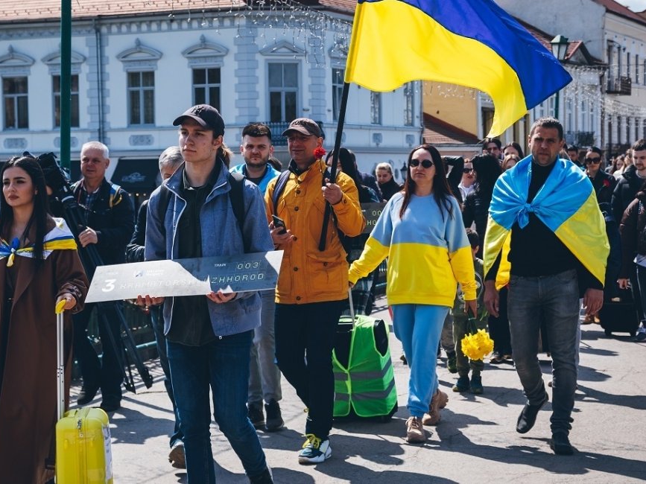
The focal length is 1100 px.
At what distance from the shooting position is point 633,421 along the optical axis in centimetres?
777

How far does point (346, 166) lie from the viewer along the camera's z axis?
8.13 metres

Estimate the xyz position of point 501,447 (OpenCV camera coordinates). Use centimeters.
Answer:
(111, 129, 694)

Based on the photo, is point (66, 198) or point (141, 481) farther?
point (66, 198)

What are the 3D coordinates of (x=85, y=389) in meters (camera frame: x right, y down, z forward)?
(-1.83, 1.13, 8.37)

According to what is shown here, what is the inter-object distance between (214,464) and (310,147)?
2.00m

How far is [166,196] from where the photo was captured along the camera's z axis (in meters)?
5.41

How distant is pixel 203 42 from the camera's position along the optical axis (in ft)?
118

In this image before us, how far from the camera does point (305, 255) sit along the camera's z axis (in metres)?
6.58

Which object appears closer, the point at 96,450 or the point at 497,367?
the point at 96,450

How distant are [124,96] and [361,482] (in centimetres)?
3243

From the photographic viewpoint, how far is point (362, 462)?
21.5ft

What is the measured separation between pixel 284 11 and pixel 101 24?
8.55 metres

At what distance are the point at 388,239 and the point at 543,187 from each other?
1101 millimetres

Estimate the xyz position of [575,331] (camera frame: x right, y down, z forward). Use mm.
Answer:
(1560, 555, 6870)

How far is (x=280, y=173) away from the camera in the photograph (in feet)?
23.8

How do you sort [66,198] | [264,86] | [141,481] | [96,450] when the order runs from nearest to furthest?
[96,450] → [141,481] → [66,198] → [264,86]

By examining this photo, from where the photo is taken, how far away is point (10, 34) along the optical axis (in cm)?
3799

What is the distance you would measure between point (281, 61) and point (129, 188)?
660 centimetres

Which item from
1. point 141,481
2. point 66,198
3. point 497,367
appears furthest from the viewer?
point 497,367

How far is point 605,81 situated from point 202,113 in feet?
183

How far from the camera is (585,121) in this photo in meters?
59.2

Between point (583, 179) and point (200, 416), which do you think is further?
point (583, 179)
